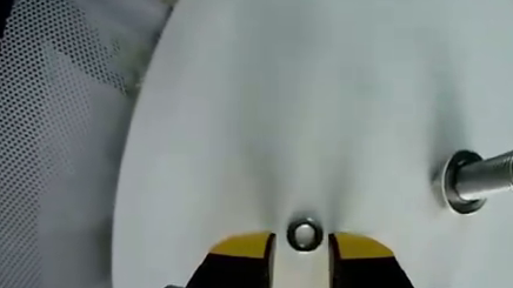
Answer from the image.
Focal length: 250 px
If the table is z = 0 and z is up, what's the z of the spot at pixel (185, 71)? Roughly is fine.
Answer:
0 cm
